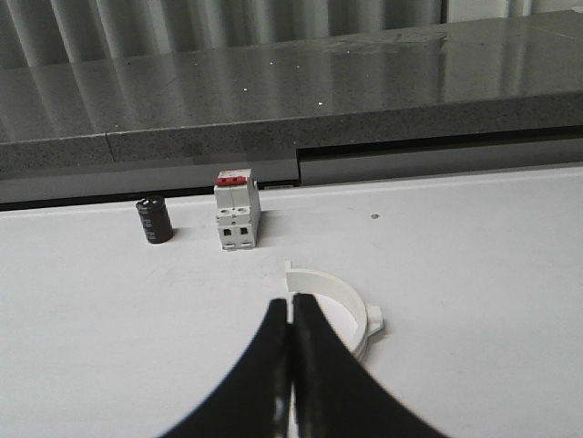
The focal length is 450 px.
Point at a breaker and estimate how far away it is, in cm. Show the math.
Pixel: (235, 186)
Edges: (235, 169), (241, 249)
Size in pixels = √((241 - 235)² + (249 - 169)²) = 80 px
Actual size ≈ 8.4 cm
Depth = focal length × actual size / size in pixels = 450 × 8.4 / 80 = 47.2 cm
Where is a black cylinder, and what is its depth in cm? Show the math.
Pixel: (152, 212)
Edges: (148, 197), (163, 242)
Size in pixels = √((163 - 148)² + (242 - 197)²) = 47 px
Actual size ≈ 5.2 cm
Depth = focal length × actual size / size in pixels = 450 × 5.2 / 47 = 49.8 cm
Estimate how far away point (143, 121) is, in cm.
57.7
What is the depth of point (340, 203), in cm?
53.7
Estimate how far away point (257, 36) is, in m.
1.070
